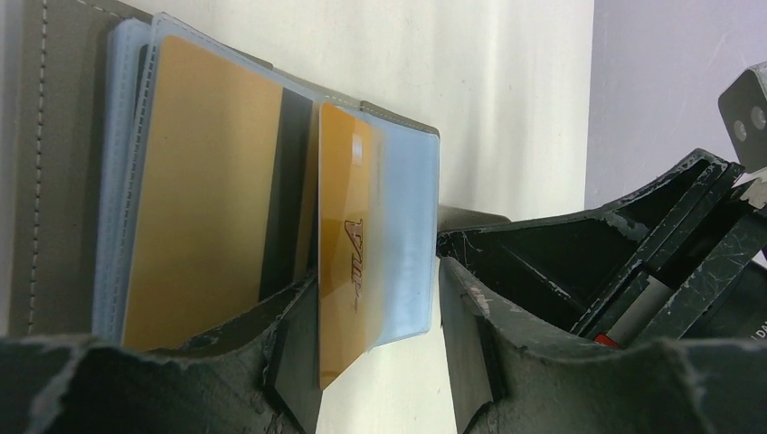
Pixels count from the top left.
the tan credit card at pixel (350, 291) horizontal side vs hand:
Left.
